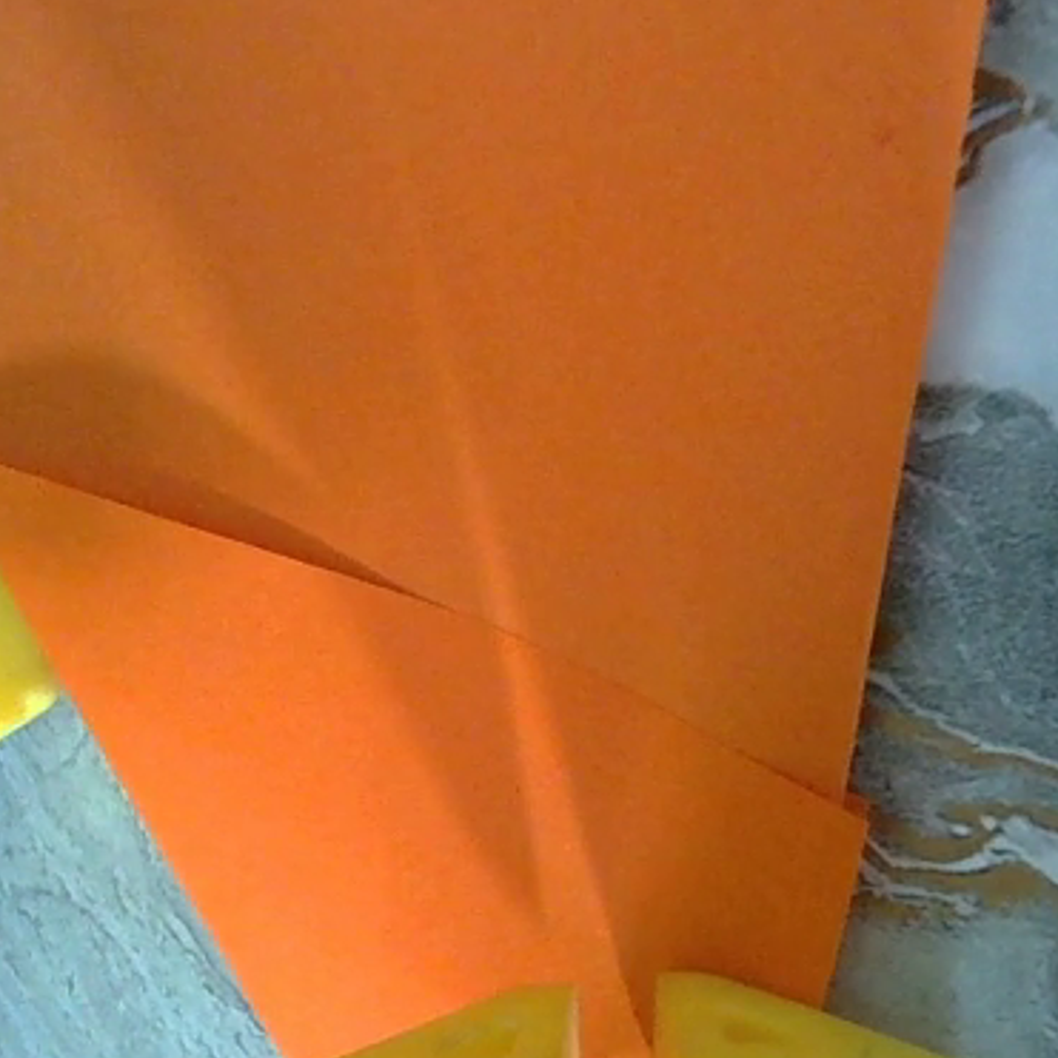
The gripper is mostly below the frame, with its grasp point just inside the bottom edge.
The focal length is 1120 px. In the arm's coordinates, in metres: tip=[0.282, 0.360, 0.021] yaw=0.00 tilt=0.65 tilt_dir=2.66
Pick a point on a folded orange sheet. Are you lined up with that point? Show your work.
Folded orange sheet: at (466, 355)
Where the gripper would land if lowered straight down: (630, 1027)
Gap right in the image ≈ -0.013 m
Gap up in the image ≈ 0.056 m
Image right, in the arm's axes = (cos(yaw), sin(yaw)) = (cos(0.00), sin(0.00)) = (1.000, 0.000)
Image up, in the arm's axes = (-sin(yaw), cos(yaw)) = (0.000, 1.000)
Move = gap right × image right + gap up × image up = -0.013 × (1.000, 0.000) + 0.056 × (0.000, 1.000) = (-0.013, 0.056) m
New position = tip + move = (0.282, 0.360) + (-0.013, 0.056) = (0.269, 0.416) m
Length of the move = √((-0.013)² + 0.056²) = 0.057 m
Lined up (within 0.02 m)? 0.057 ≥ 0.02, so no
